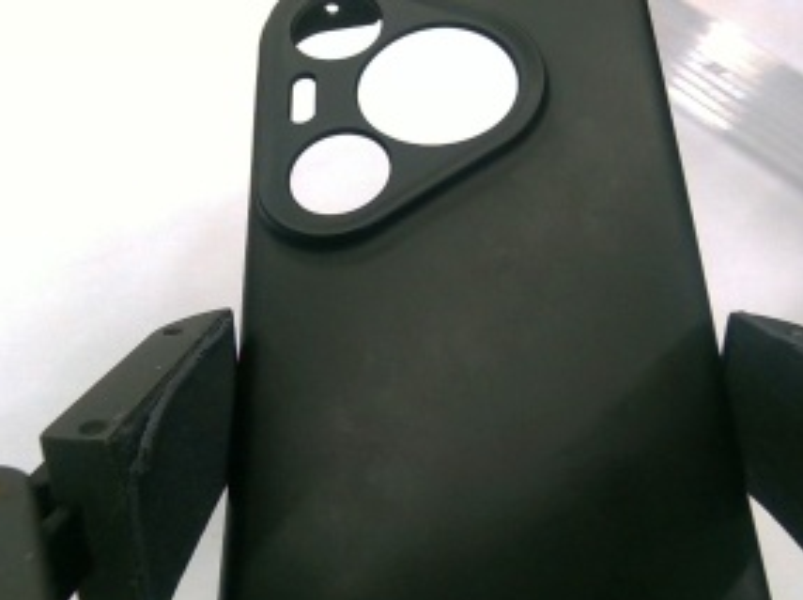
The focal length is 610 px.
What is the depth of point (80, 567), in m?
0.06
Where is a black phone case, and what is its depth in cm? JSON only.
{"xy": [491, 525], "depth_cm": 7.7}
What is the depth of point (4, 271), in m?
0.20
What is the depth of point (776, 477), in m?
0.08
